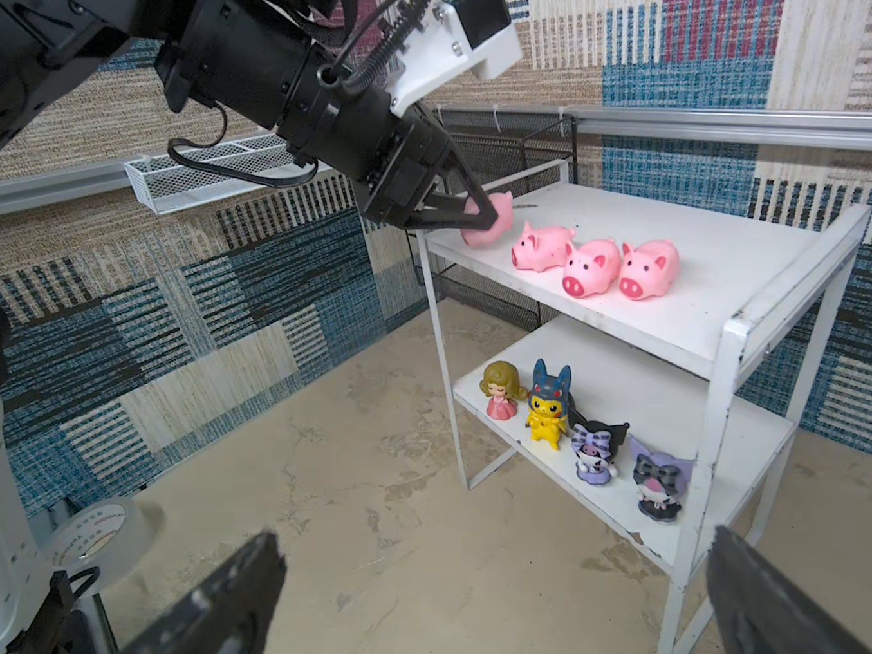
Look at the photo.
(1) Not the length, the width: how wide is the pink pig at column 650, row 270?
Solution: It's about 36 mm across.
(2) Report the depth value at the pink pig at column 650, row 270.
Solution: About 267 mm from the camera.
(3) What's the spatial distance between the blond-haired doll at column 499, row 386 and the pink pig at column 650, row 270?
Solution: Just about 211 mm.
